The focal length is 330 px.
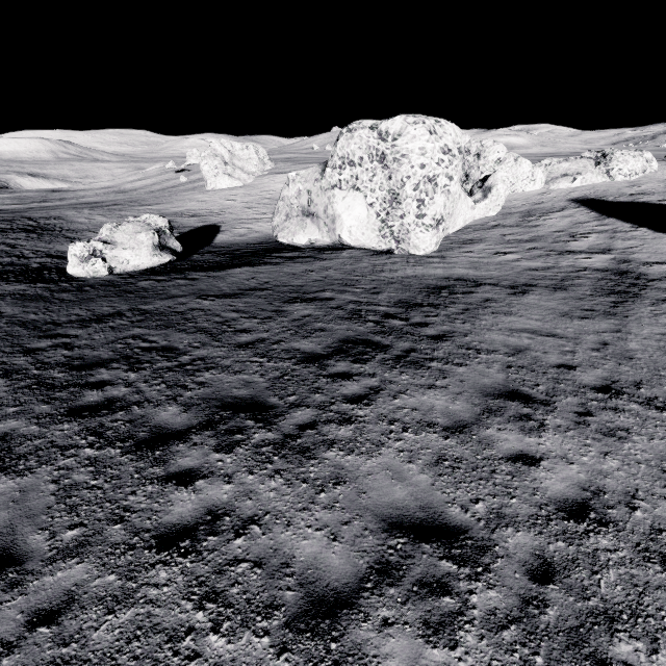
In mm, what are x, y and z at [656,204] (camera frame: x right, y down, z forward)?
(23106, -9190, 23812)

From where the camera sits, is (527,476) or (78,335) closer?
(527,476)

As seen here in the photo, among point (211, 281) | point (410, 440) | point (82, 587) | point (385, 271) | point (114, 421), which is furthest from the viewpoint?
point (385, 271)

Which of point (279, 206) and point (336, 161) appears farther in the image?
point (279, 206)

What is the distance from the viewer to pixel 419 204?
1817 centimetres

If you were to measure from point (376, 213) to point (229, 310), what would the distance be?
434 inches

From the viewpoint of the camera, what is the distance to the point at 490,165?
32969mm

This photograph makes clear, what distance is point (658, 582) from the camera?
162 inches

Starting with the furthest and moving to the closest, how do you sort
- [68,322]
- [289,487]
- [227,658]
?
[68,322] > [289,487] > [227,658]

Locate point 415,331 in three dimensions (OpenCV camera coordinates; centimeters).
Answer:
(265, -5, 1065)

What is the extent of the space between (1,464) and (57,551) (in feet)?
8.13

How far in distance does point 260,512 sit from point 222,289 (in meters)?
11.7

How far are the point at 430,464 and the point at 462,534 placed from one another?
1.24 metres

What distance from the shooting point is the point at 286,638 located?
3.57 metres

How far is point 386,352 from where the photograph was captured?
9.38 metres

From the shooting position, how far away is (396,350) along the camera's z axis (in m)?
9.49

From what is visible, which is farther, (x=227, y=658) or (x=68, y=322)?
(x=68, y=322)

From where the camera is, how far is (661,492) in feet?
17.3

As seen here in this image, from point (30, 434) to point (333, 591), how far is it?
20.7 ft

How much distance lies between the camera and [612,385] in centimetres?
795

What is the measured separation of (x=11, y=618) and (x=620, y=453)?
9.13 metres

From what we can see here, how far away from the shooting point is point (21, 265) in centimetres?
1905

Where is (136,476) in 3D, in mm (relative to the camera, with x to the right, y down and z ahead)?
(-3219, 2348, 5465)
